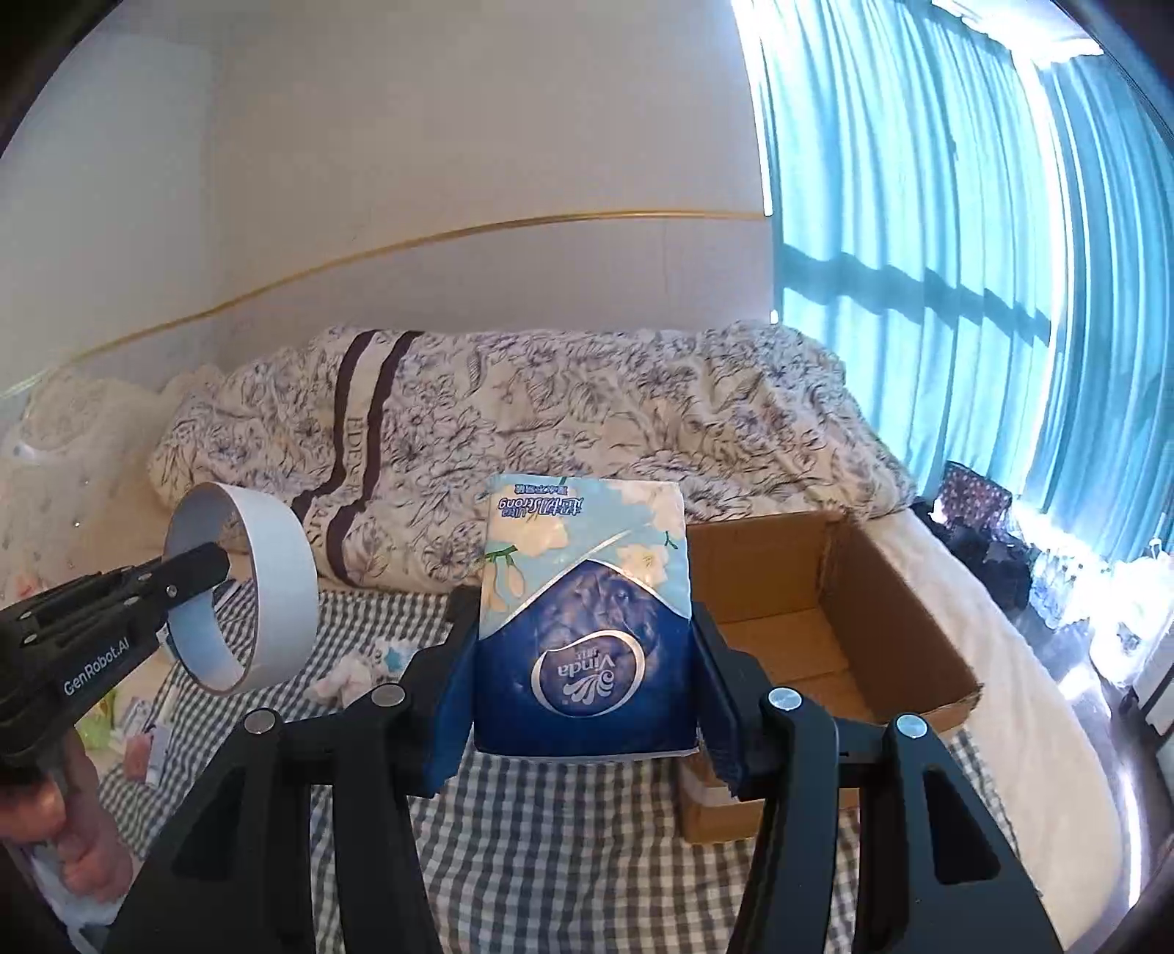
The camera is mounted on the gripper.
the floral quilt @ <385, 435> to the blue tissue pack @ <585, 647> straight line:
33.9 inches
object width the blue tissue pack:
1.9 inches
nearer item, the cardboard box vs the blue tissue pack:
the blue tissue pack
